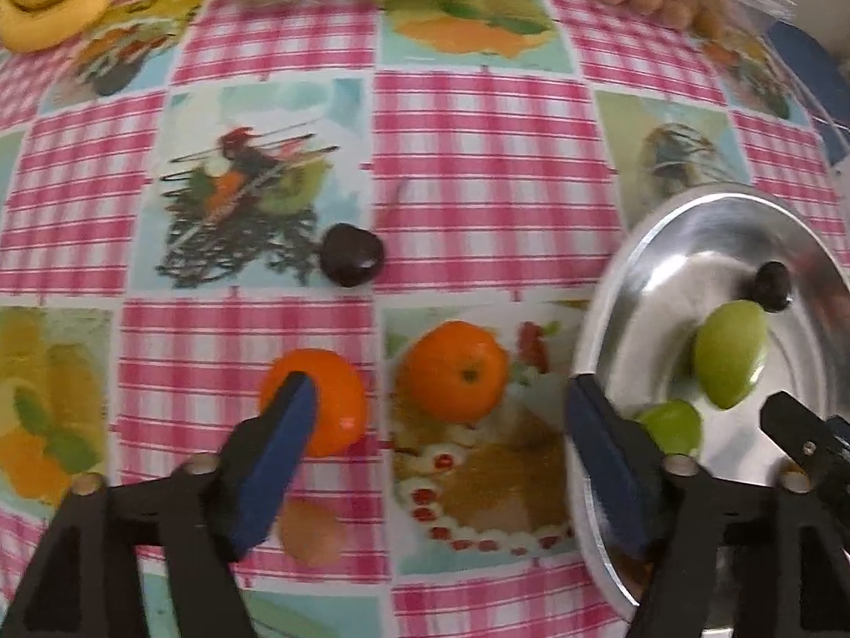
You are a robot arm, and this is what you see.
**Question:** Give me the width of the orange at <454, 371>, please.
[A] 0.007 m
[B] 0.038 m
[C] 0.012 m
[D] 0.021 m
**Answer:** B

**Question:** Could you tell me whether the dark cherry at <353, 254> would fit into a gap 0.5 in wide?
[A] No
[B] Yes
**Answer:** A

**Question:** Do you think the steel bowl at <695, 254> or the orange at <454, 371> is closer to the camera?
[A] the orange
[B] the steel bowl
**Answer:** A

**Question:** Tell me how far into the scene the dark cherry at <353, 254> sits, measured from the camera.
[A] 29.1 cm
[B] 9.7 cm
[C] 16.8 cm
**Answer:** C

